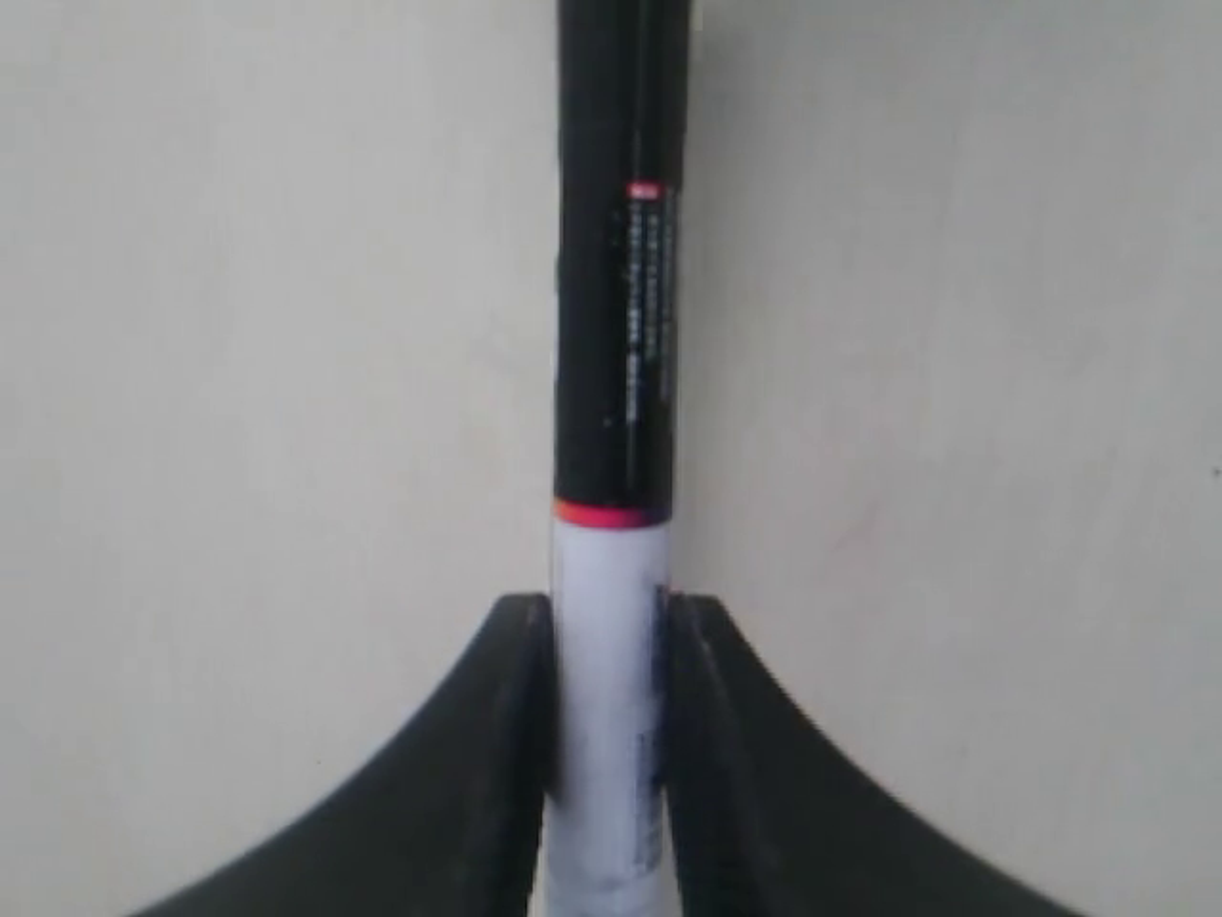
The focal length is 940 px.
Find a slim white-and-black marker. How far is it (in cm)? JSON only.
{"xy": [621, 46], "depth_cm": 9.5}
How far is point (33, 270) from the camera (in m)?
0.19
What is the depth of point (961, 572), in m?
0.13
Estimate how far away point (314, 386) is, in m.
0.17
